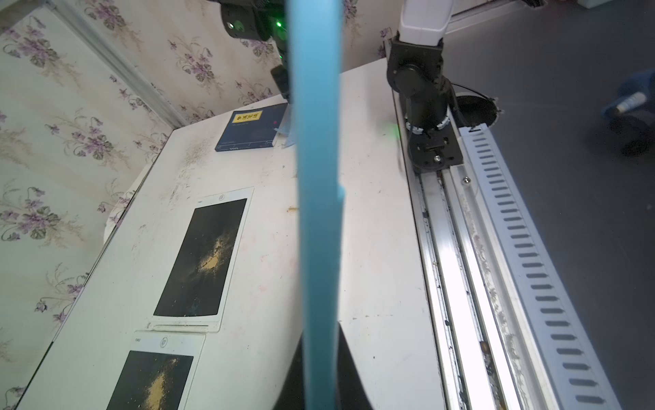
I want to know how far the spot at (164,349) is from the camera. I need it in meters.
0.360 m
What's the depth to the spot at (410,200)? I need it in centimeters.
35.0 cm
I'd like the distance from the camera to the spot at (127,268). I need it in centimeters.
49.5 cm
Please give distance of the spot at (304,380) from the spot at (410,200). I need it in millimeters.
322 mm
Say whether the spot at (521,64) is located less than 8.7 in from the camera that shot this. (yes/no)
no
